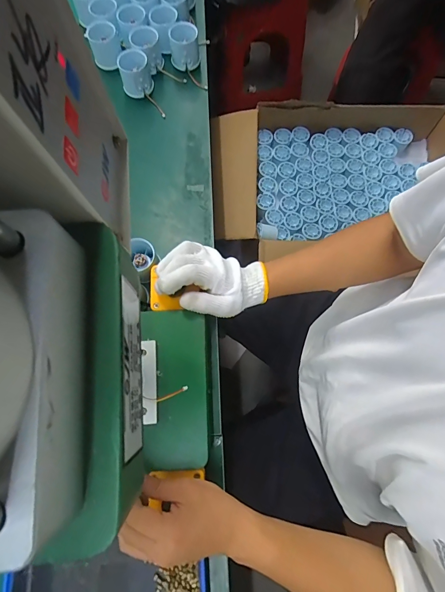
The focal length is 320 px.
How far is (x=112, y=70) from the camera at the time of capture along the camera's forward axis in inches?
24.12

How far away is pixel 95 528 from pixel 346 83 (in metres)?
1.506

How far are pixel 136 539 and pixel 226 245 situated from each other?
2.191 ft

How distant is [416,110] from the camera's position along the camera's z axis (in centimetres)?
96.8

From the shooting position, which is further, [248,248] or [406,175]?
[406,175]

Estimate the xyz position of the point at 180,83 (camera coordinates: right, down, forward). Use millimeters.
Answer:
(-81, -407, 620)

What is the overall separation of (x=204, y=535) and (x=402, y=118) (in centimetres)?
118.5

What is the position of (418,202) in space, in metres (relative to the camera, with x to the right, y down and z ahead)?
(0.213, -0.102, 0.353)

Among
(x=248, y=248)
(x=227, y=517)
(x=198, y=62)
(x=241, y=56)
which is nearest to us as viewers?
(x=227, y=517)

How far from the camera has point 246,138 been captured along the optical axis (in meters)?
0.986

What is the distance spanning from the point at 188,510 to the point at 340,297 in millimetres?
423

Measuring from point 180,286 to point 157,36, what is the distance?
0.504 metres

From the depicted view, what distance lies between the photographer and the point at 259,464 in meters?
0.587

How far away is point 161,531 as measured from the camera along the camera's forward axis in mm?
304

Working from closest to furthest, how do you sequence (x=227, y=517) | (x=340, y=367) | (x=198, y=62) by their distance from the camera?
(x=227, y=517) < (x=340, y=367) < (x=198, y=62)

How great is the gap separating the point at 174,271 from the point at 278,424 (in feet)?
1.289

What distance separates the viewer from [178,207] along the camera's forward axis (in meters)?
0.547

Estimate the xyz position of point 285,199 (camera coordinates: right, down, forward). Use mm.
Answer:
(190, -290, 973)

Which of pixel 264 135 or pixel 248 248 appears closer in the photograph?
pixel 248 248

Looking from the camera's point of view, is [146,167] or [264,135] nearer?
[146,167]

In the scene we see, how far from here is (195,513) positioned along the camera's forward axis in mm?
325

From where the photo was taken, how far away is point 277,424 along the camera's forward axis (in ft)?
2.048

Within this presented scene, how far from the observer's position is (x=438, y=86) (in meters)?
1.514
